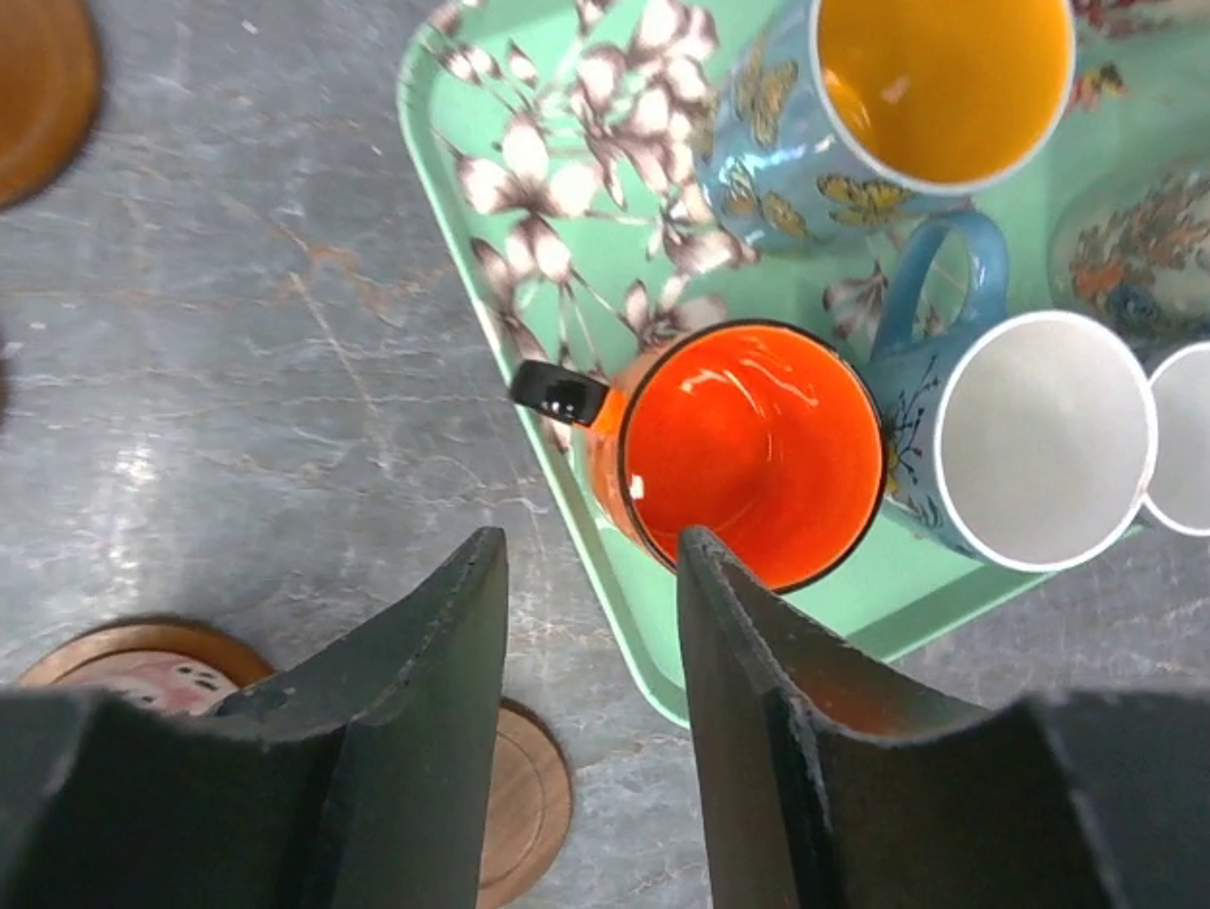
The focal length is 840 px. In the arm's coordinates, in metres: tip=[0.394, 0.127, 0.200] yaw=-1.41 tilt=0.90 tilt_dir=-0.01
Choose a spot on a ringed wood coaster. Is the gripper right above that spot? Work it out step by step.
Ringed wood coaster: at (528, 811)
Spot straight below the gripper: (504, 490)
Gap right in the picture ≈ 0.008 m
Gap up in the picture ≈ -0.130 m
Picture right, in the arm's axes = (cos(yaw), sin(yaw)) = (cos(-1.41), sin(-1.41)) = (0.160, -0.987)
Picture up, in the arm's axes = (-sin(yaw), cos(yaw)) = (0.987, 0.160)
Move = gap right * picture right + gap up * picture up = 0.008 * (0.160, -0.987) + (-0.130) * (0.987, 0.160) = (-0.127, -0.029) m
Goal = tip + move = (0.394, 0.127) + (-0.127, -0.029) = (0.267, 0.098) m
Distance to move = sqrt((-0.127)^2 + (-0.029)^2) = 0.130 m
Lined up (within 0.02 m)? 0.130 >= 0.02, so no
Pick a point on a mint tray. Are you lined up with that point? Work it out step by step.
Mint tray: at (561, 72)
Spot straight below the gripper: (504, 490)
Gap right in the picture ≈ 0.022 m
Gap up in the picture ≈ 0.166 m
Picture right, in the arm's axes = (cos(yaw), sin(yaw)) = (cos(-1.41), sin(-1.41)) = (0.160, -0.987)
Picture up, in the arm's axes = (-sin(yaw), cos(yaw)) = (0.987, 0.160)
Move = gap right * picture right + gap up * picture up = 0.022 * (0.160, -0.987) + 0.166 * (0.987, 0.160) = (0.167, 0.005) m
Goal = tip + move = (0.394, 0.127) + (0.167, 0.005) = (0.561, 0.132) m
Distance to move = sqrt(0.167^2 + 0.005^2) = 0.167 m
Lined up (within 0.02 m)? 0.167 >= 0.02, so no
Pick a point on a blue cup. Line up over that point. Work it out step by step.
Blue cup: at (1017, 407)
Spot straight below the gripper: (504, 490)
Gap right in the picture ≈ 0.173 m
Gap up in the picture ≈ 0.030 m
Picture right, in the arm's axes = (cos(yaw), sin(yaw)) = (cos(-1.41), sin(-1.41)) = (0.160, -0.987)
Picture up, in the arm's axes = (-sin(yaw), cos(yaw)) = (0.987, 0.160)
Move = gap right * picture right + gap up * picture up = 0.173 * (0.160, -0.987) + 0.030 * (0.987, 0.160) = (0.057, -0.166) m
Goal = tip + move = (0.394, 0.127) + (0.057, -0.166) = (0.451, -0.039) m
Distance to move = sqrt(0.057^2 + (-0.166)^2) = 0.176 m
Already lined up (within 0.02 m)? 0.176 >= 0.02, so no
